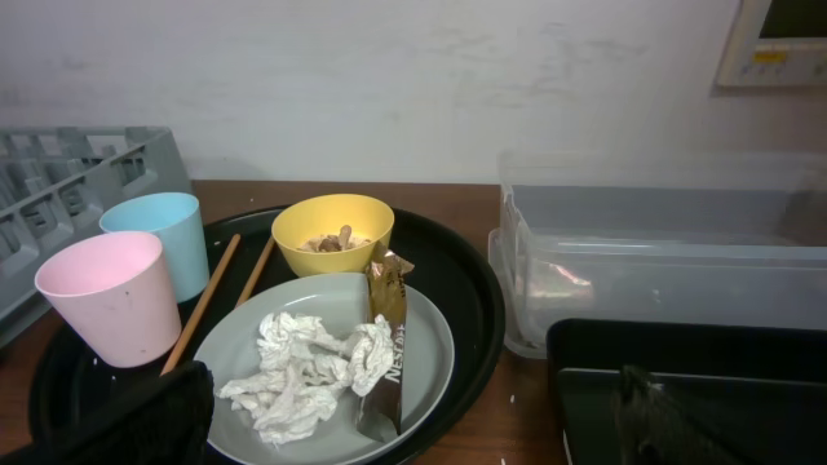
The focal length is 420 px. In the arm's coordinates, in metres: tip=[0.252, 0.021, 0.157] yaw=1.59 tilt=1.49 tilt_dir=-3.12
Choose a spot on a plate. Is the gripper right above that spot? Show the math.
Plate: at (427, 337)
Going straight down, the gripper lands: below the picture
Offset right in the picture ≈ 0.007 m
Offset up in the picture ≈ 0.179 m
Picture right, in the arm's axes = (cos(yaw), sin(yaw)) = (cos(1.59), sin(1.59)) = (-0.019, 1.000)
Picture up, in the arm's axes = (-sin(yaw), cos(yaw)) = (-1.000, -0.019)
Move = offset right × picture right + offset up × picture up = 0.007 × (-0.019, 1.000) + 0.179 × (-1.000, -0.019) = (-0.179, 0.004) m
New position = tip + move = (0.252, 0.021) + (-0.179, 0.004) = (0.073, 0.025) m
Length of the move = √((-0.179)² + 0.004²) = 0.179 m
Lined up (within 0.02 m)? 0.179 ≥ 0.02, so no
